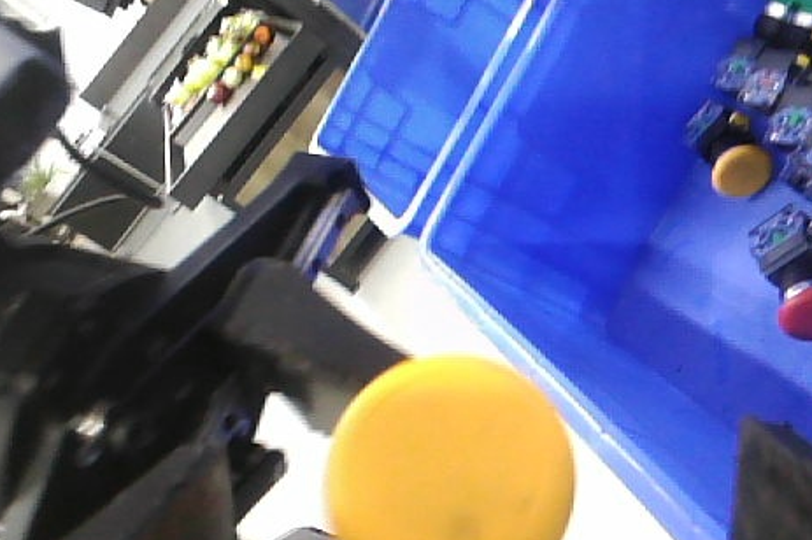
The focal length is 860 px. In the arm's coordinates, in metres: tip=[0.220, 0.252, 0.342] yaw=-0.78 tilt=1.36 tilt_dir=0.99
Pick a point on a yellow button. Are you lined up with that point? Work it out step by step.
Yellow button: pixel (448, 472)
Going straight down, the gripper lands at: (538, 532)
Gap right in the image ≈ -0.008 m
Gap up in the image ≈ 0.009 m
Image right, in the arm's axes = (cos(yaw), sin(yaw)) = (cos(-0.78), sin(-0.78)) = (0.711, -0.703)
Image up, in the arm's axes = (-sin(yaw), cos(yaw)) = (0.703, 0.711)
Move = gap right * image right + gap up * image up = -0.008 * (0.711, -0.703) + 0.009 * (0.703, 0.711) = (0.001, 0.012) m
New position = tip + move = (0.220, 0.252) + (0.001, 0.012) = (0.221, 0.264) m
Distance to move = sqrt(0.001^2 + 0.012^2) = 0.012 m
Lined up (within 0.02 m)? 0.012 < 0.02, so yes
